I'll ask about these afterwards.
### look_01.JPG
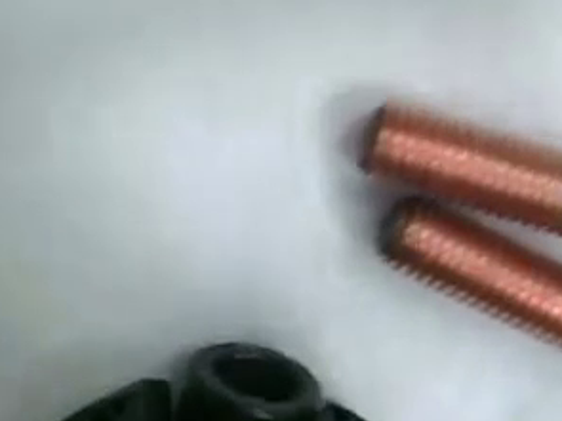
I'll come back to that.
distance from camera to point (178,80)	0.103 m
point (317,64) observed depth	0.103 m
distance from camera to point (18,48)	0.102 m
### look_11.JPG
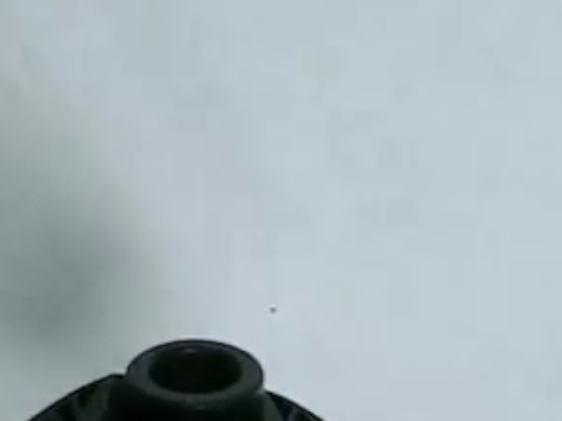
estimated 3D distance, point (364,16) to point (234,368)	0.063 m
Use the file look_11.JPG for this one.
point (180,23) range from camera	0.148 m
